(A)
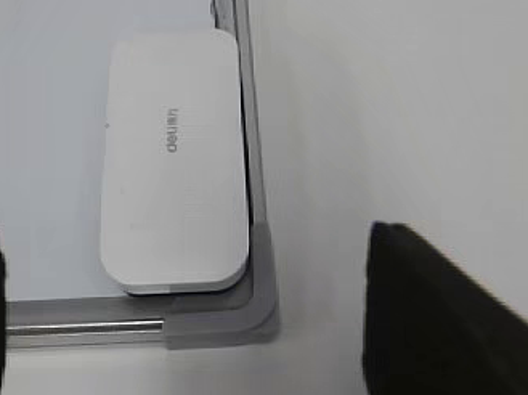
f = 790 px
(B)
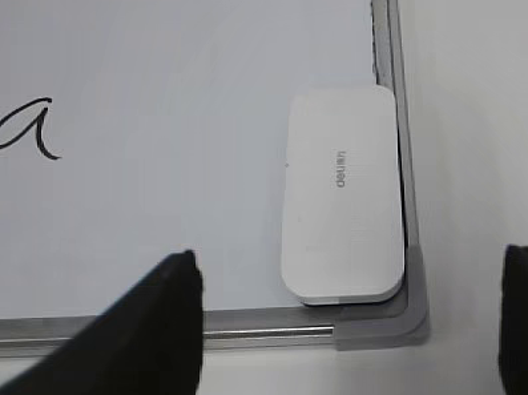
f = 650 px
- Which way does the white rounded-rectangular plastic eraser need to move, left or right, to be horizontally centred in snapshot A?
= right
